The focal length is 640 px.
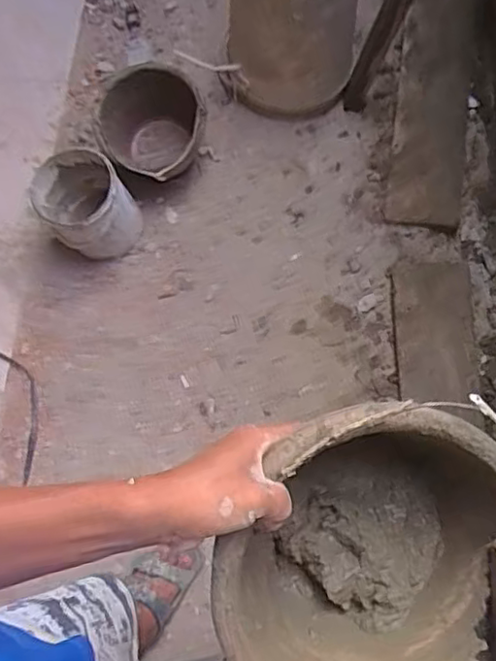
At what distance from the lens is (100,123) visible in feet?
4.931

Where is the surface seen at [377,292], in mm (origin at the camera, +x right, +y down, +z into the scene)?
(285, -82, 1386)

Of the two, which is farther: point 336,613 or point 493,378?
point 493,378

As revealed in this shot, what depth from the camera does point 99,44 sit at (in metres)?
1.670

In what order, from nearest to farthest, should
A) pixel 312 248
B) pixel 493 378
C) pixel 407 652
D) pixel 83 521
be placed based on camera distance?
pixel 83 521 < pixel 407 652 < pixel 493 378 < pixel 312 248

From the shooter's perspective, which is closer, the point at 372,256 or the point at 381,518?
the point at 381,518

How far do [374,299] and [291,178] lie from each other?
1.160ft

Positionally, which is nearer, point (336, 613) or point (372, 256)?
point (336, 613)

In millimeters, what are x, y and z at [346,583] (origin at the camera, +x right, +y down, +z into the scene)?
(87, 225, 549)

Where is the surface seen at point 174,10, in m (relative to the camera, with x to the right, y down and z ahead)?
(-0.174, -0.776, 1.615)

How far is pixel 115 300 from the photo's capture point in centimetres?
144.0

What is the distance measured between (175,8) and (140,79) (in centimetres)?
31.4

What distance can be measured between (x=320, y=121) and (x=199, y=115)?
0.290 meters

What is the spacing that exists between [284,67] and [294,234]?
14.55 inches

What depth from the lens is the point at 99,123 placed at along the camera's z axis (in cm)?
150.3

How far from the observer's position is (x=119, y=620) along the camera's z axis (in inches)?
29.43

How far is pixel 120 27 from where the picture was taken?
1.660 meters

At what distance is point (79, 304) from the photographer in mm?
1441

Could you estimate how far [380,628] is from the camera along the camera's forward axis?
1.787 ft

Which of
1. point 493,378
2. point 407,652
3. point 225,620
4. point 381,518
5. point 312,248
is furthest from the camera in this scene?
point 312,248

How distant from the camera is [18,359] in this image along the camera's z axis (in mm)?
1419

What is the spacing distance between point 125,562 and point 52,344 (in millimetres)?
494

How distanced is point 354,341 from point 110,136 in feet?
2.407
